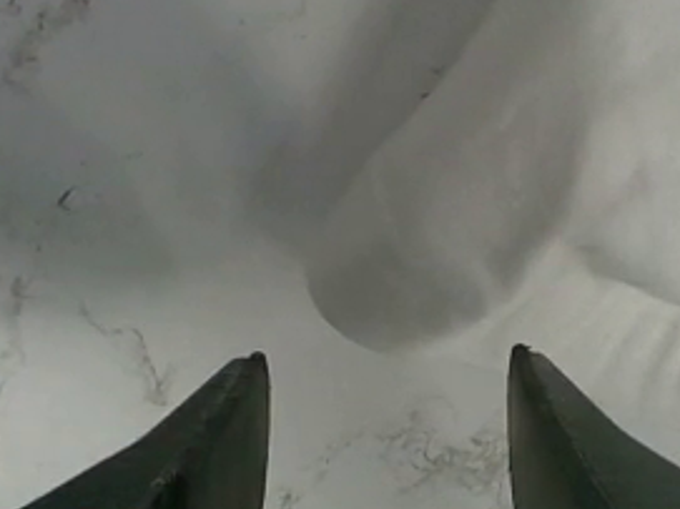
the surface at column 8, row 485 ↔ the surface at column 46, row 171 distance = 7.2 centimetres
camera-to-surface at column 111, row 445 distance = 18.5 centimetres
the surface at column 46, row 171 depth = 14.3 centimetres
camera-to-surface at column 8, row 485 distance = 18.5 centimetres
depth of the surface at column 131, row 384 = 17.6 centimetres
